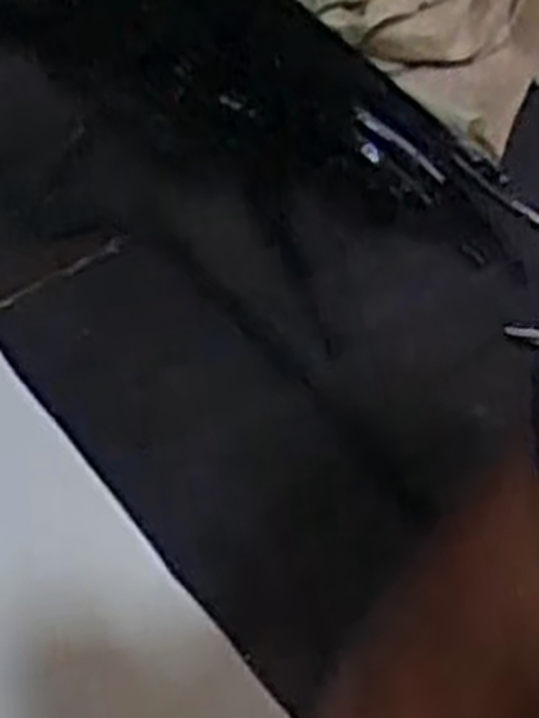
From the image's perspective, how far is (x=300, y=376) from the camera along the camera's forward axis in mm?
642

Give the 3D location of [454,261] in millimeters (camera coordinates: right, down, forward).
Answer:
(103, -55, 686)

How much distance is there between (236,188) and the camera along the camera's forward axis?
683 mm

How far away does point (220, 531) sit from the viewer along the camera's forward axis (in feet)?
1.947

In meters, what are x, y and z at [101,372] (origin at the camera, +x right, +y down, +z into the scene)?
(-0.084, 0.007, 0.625)

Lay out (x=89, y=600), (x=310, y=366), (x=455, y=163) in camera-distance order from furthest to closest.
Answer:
(x=455, y=163), (x=310, y=366), (x=89, y=600)

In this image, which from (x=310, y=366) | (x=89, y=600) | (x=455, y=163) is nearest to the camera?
(x=89, y=600)

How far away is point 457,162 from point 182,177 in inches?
6.56

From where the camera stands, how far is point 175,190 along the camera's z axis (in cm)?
67.6

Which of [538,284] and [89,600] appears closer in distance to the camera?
[89,600]

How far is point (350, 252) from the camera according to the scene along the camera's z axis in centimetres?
67.5

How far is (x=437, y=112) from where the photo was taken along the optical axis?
29.40 inches

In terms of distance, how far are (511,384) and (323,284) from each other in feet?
0.373

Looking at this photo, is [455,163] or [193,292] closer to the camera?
[193,292]

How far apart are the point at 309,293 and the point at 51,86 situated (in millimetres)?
223

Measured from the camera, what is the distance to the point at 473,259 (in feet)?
2.258

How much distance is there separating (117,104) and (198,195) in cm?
8.1

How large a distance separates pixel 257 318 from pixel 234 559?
13.1 centimetres

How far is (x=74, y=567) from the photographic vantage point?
22.95 inches

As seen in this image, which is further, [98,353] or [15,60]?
[15,60]

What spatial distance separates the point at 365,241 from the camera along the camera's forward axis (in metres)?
0.681

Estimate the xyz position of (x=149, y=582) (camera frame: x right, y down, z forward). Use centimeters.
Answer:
(-5.5, 10.3, 58.0)

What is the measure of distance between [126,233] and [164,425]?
11.6 centimetres
